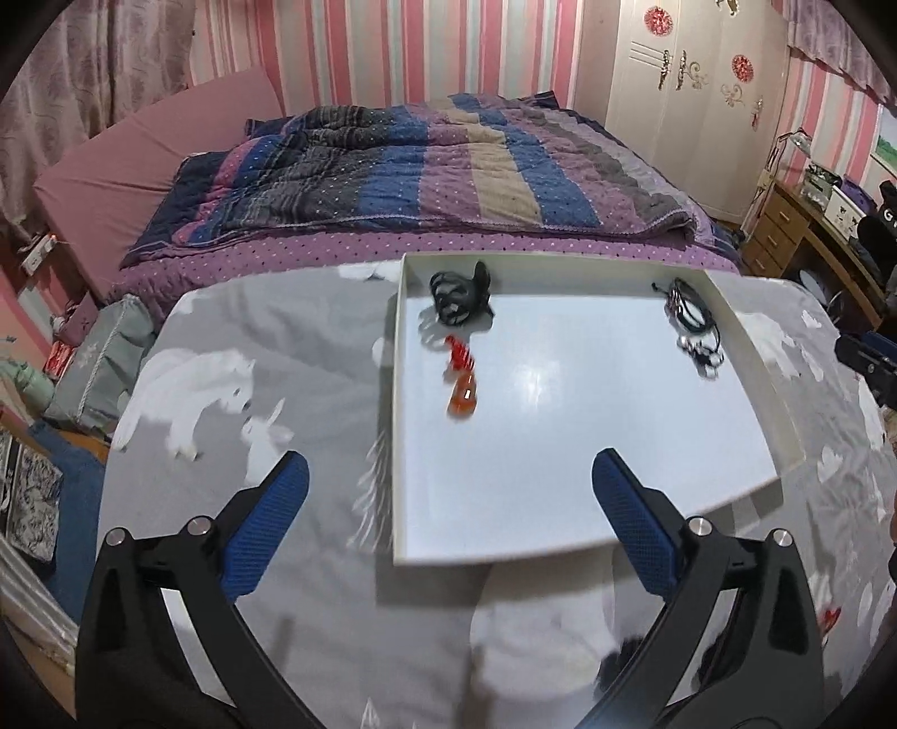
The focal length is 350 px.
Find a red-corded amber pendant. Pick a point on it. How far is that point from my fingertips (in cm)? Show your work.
Where the fingertips would meet: pixel (447, 448), depth ≈ 13.1 cm
Red-corded amber pendant: pixel (462, 403), depth ≈ 23.6 cm
Ahead = object depth - fingertip depth = 23.6 - 13.1 = 10.5 cm
Right of the fingertips ≈ 1.0 cm
Down from the fingertips ≈ -0.4 cm
Total distance = sqrt(ahead^2 + right^2 + down^2) = sqrt(10.5^2 + 1.0^2 + (-0.4)^2) = 10.6 cm
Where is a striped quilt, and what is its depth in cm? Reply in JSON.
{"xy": [484, 163], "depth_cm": 104.7}
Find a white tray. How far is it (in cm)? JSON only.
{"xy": [581, 368], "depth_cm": 26.1}
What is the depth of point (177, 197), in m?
0.934
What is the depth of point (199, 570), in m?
0.046
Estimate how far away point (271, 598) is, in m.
0.151
